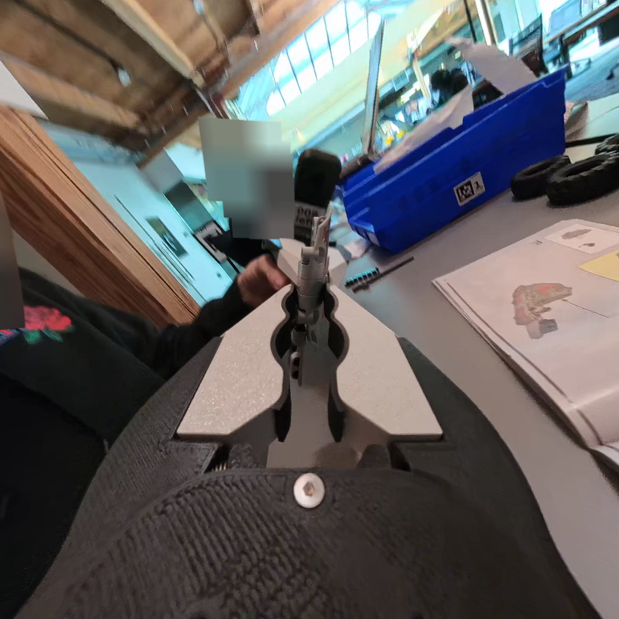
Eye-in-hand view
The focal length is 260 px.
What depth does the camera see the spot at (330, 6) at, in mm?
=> 3859
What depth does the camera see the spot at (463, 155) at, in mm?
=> 353
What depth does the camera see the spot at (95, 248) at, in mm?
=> 718
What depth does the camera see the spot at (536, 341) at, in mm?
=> 157
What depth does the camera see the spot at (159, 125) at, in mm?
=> 4314
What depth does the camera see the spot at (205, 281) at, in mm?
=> 4622
